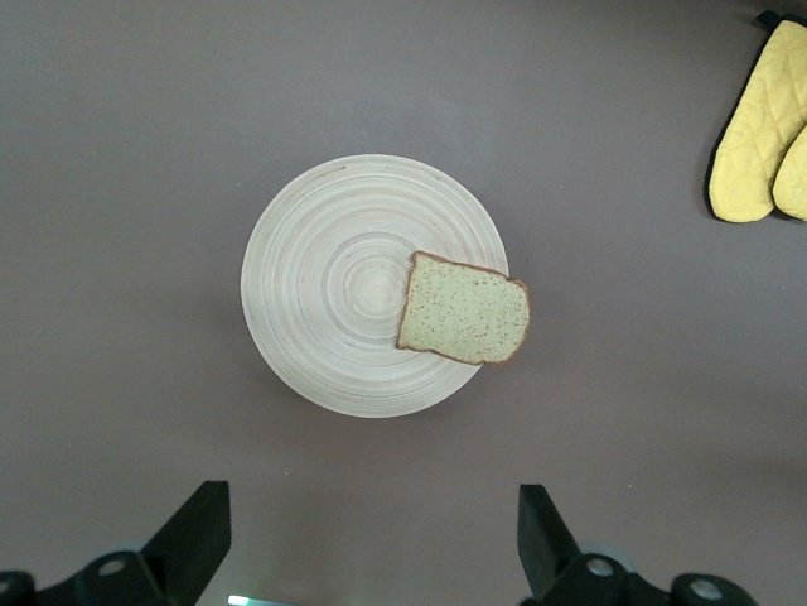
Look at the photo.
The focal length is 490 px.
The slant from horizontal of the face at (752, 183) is 1°.
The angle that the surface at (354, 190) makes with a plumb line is 67°.
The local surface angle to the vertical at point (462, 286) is 74°.
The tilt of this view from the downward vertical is 11°.
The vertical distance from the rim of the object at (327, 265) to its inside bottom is 3.0 centimetres.
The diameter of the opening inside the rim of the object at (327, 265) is 27.6 centimetres.
